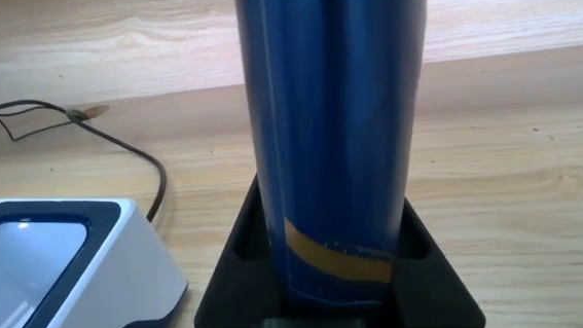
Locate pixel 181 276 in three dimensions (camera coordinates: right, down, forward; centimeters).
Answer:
(-6.0, 6.1, 18.1)

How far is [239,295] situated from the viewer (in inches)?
2.69

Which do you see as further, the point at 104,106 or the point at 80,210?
the point at 104,106

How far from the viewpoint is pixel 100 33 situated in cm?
42.4

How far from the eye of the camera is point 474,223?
198 millimetres

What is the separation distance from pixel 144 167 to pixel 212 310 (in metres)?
0.28

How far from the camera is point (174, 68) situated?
0.44 meters

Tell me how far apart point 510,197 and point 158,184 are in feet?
0.88

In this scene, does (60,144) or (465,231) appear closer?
(465,231)

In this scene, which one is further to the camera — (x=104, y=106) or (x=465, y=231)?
(x=104, y=106)

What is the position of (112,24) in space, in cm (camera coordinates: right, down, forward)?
(-21.8, -17.0, 41.4)

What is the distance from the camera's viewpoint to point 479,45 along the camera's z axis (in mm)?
368

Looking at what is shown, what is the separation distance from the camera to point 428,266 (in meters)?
0.07

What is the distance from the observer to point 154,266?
0.526 ft

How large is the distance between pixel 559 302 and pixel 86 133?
45.9 centimetres

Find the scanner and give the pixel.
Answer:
(61, 264)

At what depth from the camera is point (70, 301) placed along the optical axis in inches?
4.61

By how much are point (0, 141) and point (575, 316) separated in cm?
57.7

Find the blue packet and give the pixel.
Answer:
(330, 141)
